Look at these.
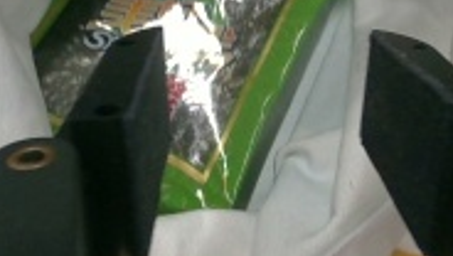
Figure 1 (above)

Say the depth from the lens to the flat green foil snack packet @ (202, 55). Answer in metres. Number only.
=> 0.210
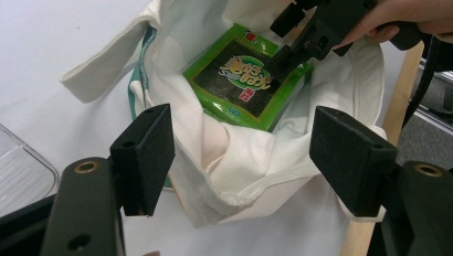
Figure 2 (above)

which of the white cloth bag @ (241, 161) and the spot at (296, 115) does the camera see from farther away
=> spot at (296, 115)
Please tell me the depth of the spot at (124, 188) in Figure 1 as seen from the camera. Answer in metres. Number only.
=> 0.083
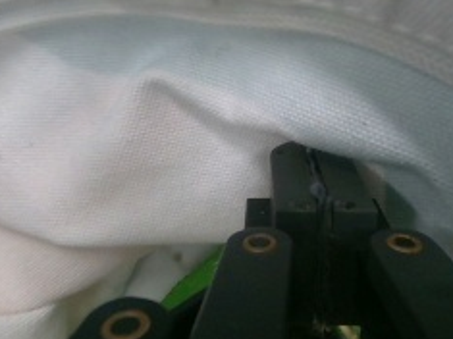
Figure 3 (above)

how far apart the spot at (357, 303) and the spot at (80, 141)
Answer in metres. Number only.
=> 0.072
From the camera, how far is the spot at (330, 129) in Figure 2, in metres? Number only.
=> 0.098
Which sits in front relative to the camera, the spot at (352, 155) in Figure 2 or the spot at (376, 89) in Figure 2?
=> spot at (352, 155) in Figure 2
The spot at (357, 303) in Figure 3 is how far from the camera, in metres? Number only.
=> 0.078
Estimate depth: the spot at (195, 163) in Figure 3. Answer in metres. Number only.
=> 0.101
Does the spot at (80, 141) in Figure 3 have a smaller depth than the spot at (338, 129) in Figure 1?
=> yes
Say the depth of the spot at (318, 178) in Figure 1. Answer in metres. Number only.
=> 0.187
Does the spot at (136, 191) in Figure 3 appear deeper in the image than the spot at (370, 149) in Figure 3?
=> yes
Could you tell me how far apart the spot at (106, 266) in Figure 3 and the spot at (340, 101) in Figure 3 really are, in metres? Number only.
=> 0.065
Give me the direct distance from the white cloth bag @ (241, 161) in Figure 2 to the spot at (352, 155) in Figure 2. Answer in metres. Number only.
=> 0.110
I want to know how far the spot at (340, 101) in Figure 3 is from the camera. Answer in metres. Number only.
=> 0.089
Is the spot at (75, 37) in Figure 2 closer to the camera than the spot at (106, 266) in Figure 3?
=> no
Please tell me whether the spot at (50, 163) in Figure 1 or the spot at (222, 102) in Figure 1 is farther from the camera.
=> spot at (222, 102) in Figure 1
